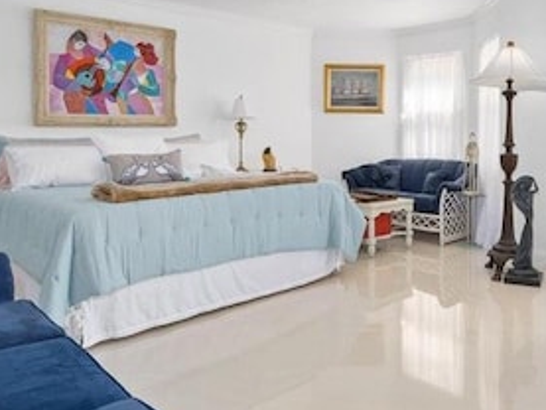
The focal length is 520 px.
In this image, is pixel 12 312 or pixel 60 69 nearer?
pixel 12 312

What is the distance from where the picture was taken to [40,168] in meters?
4.32

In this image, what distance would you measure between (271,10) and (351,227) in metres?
2.56

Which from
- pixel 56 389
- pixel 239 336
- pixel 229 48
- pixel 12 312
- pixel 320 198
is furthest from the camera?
pixel 229 48

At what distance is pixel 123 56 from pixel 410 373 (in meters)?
3.94

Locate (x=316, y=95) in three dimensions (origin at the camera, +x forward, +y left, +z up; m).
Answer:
(6.59, -0.60, 1.44)

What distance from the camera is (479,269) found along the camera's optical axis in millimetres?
4368

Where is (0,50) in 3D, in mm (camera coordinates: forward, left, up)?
(4594, 2154, 1312)

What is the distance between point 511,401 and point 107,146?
3.75 metres

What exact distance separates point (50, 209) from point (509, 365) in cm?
275

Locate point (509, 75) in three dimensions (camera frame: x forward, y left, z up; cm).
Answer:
(382, -193, 105)

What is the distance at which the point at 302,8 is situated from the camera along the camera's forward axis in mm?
5216

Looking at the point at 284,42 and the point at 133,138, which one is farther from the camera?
the point at 284,42

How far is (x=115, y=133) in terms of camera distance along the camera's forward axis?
520cm

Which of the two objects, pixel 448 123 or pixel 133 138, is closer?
pixel 133 138

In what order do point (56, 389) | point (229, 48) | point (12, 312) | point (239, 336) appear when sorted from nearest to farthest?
1. point (56, 389)
2. point (12, 312)
3. point (239, 336)
4. point (229, 48)

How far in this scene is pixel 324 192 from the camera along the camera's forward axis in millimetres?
4258

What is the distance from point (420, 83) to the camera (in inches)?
242

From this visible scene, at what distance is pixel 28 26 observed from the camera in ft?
15.3

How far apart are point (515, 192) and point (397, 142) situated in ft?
9.31

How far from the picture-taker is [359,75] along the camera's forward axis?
6491 millimetres

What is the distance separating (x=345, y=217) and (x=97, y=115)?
8.21 ft

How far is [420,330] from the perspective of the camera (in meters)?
3.17
